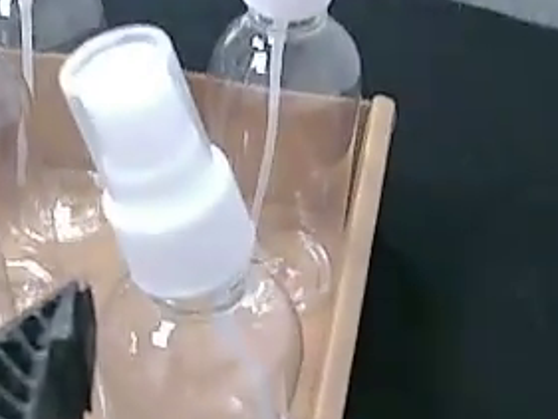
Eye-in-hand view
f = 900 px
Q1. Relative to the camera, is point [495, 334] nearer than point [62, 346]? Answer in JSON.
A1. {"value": false}

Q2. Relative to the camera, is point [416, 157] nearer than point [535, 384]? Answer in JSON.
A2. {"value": false}

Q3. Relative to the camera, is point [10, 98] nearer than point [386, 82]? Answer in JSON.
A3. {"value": true}

